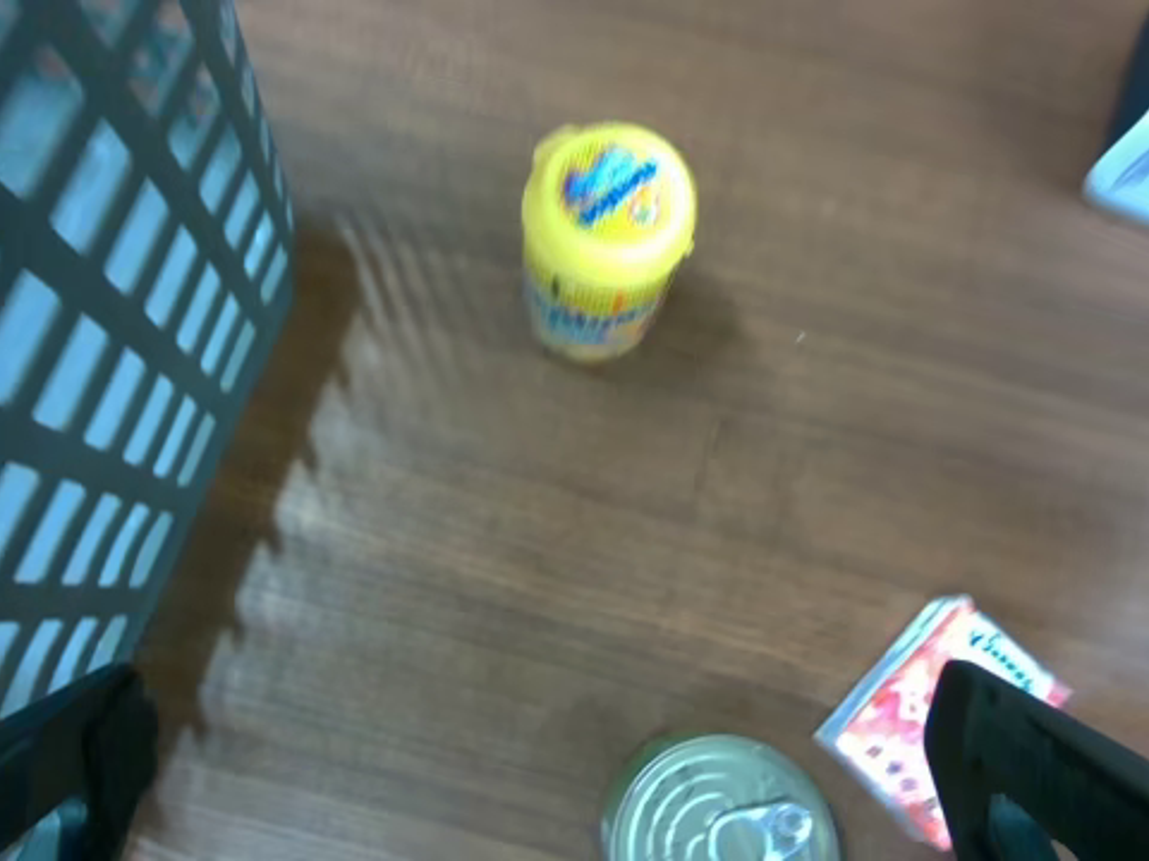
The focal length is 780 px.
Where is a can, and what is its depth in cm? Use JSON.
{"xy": [606, 206], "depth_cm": 24.5}
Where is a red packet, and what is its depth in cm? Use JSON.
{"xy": [872, 730], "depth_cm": 26.9}
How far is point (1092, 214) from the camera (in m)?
0.354
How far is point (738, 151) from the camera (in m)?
0.359
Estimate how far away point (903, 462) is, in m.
0.323
